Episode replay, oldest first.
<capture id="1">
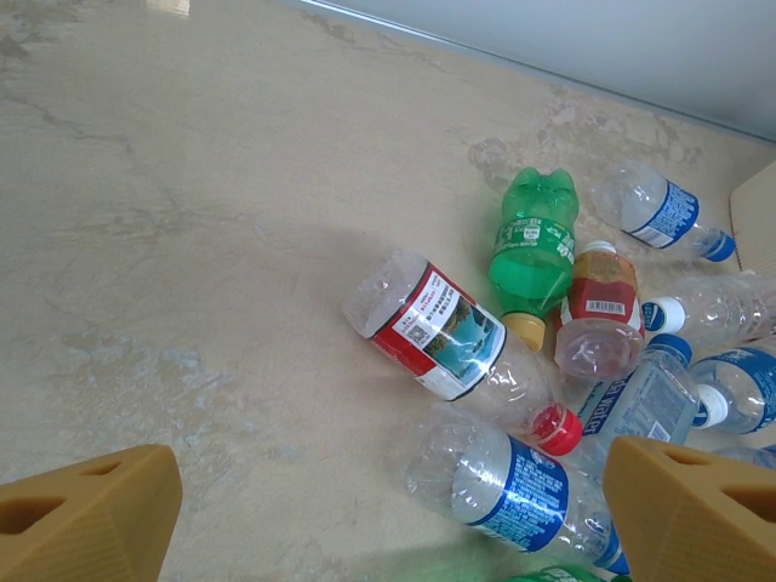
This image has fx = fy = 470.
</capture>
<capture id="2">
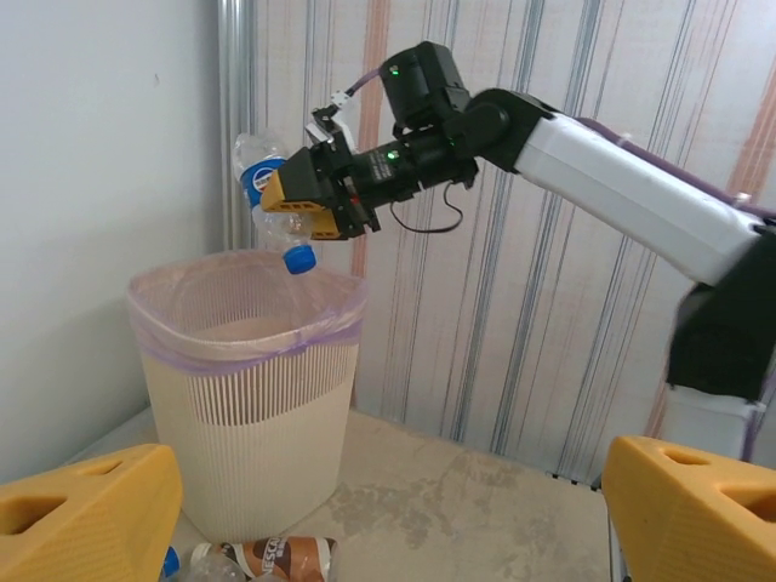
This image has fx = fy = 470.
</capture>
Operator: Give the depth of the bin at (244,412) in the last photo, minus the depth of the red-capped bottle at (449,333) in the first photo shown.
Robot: 21.5 centimeters.
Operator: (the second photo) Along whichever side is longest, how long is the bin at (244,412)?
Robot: 37.3 centimeters.
